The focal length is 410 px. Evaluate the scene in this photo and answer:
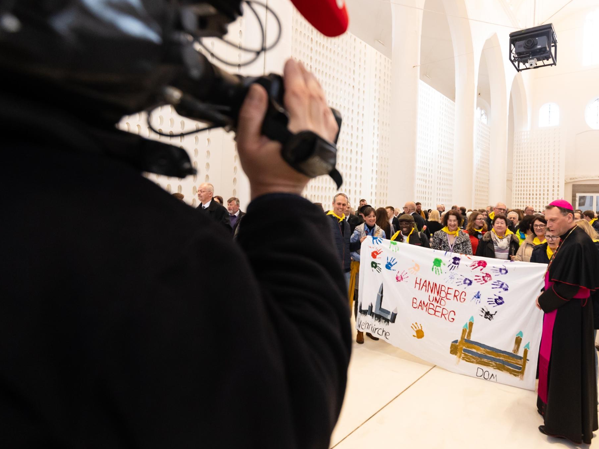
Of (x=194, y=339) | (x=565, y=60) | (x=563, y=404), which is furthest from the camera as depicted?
(x=565, y=60)

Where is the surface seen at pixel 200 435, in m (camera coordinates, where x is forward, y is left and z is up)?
(0.41, 0.10, -0.21)

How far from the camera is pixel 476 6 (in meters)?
14.4

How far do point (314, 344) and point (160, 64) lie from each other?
0.36 meters

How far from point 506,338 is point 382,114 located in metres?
9.42

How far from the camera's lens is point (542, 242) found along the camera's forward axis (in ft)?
16.1

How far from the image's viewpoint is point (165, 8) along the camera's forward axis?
0.45 meters

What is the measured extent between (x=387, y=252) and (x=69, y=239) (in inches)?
171

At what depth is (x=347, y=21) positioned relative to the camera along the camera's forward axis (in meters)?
1.07

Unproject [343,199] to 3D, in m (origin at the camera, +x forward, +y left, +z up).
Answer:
(5.76, -0.64, 0.36)

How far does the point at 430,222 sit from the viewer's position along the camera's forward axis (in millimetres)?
8178

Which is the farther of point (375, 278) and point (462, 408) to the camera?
point (375, 278)

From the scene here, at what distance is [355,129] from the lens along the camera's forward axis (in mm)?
10938

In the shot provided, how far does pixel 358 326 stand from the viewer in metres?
4.68

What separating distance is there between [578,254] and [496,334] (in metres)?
1.23

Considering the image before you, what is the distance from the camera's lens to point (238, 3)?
663mm

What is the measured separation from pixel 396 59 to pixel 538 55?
4.63 meters

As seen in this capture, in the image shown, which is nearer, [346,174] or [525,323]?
[525,323]

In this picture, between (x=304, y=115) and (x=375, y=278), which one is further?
(x=375, y=278)

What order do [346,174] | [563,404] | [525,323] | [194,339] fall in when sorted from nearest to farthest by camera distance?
[194,339] → [563,404] → [525,323] → [346,174]

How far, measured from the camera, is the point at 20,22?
0.35 meters

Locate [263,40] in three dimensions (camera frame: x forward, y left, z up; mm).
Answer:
(663, 58, 299)

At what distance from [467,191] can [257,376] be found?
15277 mm
